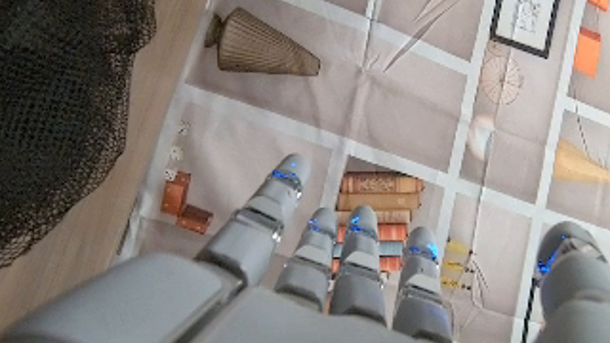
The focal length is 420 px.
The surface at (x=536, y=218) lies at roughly 550 mm from the camera.
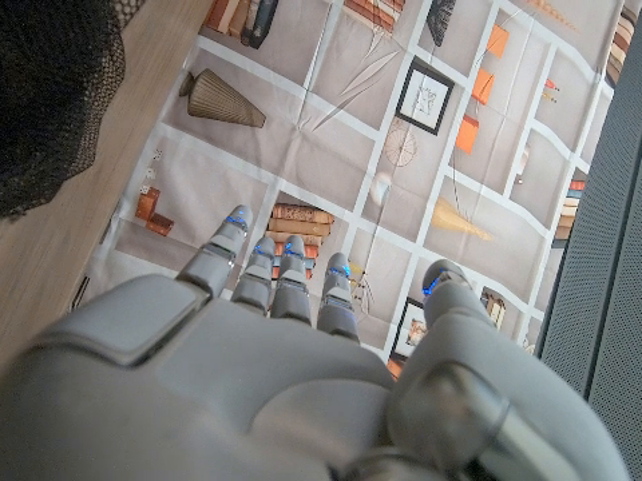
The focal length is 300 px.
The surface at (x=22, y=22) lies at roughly 174 mm from the camera.
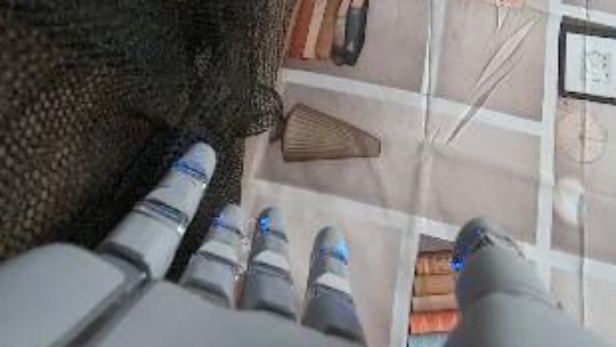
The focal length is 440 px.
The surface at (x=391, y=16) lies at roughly 620 mm from the camera.
